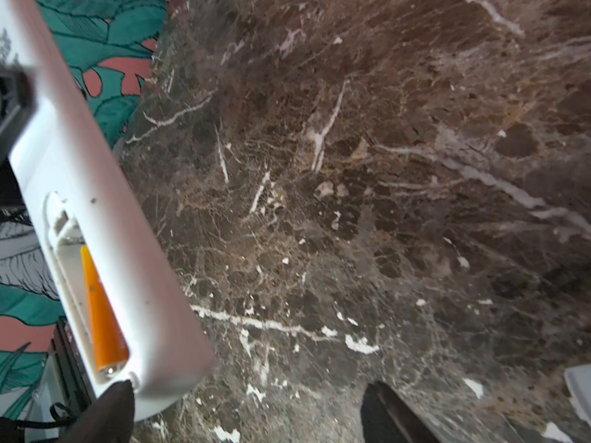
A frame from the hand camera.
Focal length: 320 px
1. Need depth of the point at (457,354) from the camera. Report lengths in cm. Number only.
17.4
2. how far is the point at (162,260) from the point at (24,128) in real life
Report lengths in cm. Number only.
8.3
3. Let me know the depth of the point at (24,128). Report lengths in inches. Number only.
4.6
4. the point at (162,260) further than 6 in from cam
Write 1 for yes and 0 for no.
0
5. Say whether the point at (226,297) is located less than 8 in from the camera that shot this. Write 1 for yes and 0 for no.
0
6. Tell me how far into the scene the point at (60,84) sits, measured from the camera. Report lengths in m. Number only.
0.116
